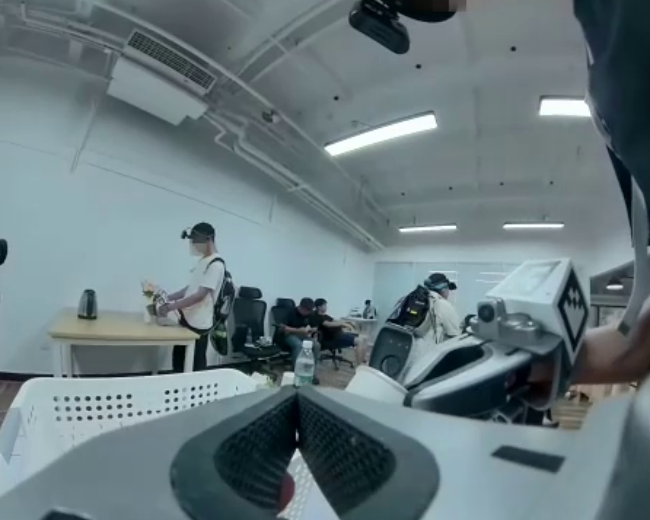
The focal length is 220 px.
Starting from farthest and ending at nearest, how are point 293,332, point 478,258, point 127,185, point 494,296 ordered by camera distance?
point 478,258
point 293,332
point 127,185
point 494,296

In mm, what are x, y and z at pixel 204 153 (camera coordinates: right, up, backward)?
(-1479, 1384, -2403)

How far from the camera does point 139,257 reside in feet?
5.85

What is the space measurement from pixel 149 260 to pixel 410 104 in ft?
11.75

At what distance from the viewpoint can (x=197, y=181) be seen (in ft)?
7.66

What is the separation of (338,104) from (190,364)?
333.2 centimetres

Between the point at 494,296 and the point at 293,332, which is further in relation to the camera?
the point at 293,332

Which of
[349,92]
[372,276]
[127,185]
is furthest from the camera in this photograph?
[372,276]

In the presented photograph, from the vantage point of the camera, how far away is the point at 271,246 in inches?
131.50

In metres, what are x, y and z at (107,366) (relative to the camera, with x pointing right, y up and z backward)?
(-2.167, -1.059, -1.423)

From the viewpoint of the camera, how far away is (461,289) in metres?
4.81

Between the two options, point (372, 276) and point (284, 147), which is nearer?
point (284, 147)

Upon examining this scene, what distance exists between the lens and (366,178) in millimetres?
4360

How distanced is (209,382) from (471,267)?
19.026 feet

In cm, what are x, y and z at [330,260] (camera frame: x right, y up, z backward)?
(11.0, 0.1, -466.3)

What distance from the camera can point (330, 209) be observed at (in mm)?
3959

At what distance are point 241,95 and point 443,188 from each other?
13.446 ft

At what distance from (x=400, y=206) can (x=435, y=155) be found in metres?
1.72

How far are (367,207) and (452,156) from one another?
2.27 metres

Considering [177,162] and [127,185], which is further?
[177,162]

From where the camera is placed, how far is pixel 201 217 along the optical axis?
239.2 centimetres

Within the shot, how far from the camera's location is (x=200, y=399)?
0.31m

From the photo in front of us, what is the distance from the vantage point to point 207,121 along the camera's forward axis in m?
2.35
